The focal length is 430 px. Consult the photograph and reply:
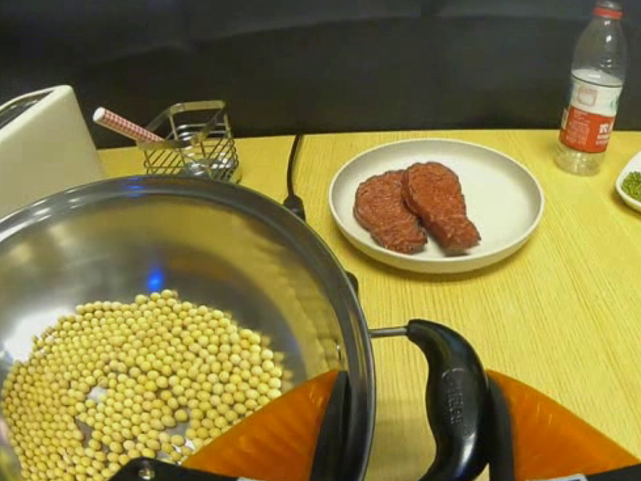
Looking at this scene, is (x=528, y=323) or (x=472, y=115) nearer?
(x=528, y=323)

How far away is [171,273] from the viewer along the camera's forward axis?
10.08 inches

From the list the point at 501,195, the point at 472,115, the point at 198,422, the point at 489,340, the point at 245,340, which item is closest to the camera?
the point at 198,422

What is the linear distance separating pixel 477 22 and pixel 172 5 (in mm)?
420

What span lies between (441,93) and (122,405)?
543mm

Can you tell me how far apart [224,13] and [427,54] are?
0.288 m

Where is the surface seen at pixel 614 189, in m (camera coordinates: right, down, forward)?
(0.335, -0.062, 0.395)

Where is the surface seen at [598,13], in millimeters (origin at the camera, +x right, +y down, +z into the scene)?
(285, -273, 311)

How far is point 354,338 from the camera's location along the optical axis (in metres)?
0.143

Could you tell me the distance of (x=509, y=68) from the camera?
484mm

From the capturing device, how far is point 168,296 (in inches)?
10.02

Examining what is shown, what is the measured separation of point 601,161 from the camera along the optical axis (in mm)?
413

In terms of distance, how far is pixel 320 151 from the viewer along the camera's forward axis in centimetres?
54.7

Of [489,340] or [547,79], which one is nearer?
[489,340]

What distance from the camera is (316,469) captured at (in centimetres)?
8.7

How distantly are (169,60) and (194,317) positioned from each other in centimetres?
46.6

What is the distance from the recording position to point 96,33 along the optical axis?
1.576 feet

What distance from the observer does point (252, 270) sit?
22.3 cm

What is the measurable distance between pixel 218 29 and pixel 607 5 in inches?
19.37

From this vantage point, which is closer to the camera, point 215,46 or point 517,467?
point 517,467

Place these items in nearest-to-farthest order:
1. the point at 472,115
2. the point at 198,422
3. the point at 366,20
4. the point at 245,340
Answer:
the point at 198,422 → the point at 245,340 → the point at 366,20 → the point at 472,115

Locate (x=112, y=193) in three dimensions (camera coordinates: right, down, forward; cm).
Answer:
(-13.4, -3.0, 24.3)

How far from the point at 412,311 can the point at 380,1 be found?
0.429 m
